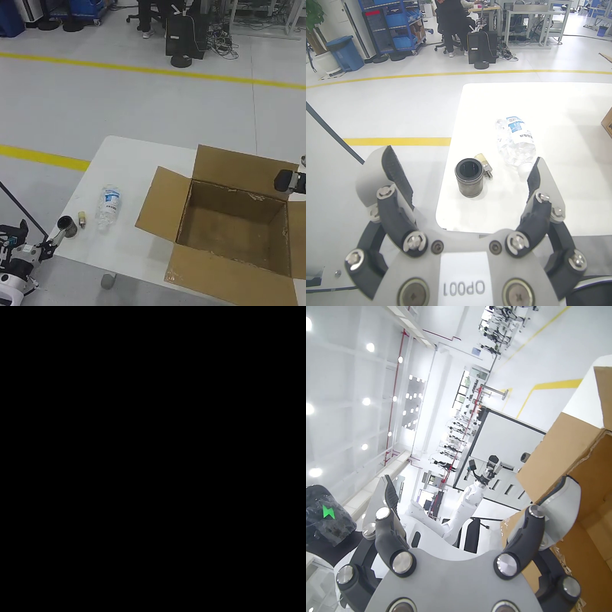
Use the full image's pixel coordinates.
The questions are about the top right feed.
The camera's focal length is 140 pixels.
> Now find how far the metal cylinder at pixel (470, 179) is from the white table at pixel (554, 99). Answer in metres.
Roughly 0.480 metres.
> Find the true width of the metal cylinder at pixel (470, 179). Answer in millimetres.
Roughly 47 millimetres.
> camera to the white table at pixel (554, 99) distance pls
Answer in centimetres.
Roughly 50.7 centimetres.
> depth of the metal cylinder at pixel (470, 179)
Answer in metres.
Roughly 0.236 metres.
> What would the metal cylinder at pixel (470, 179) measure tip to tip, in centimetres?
Roughly 7.9 centimetres.
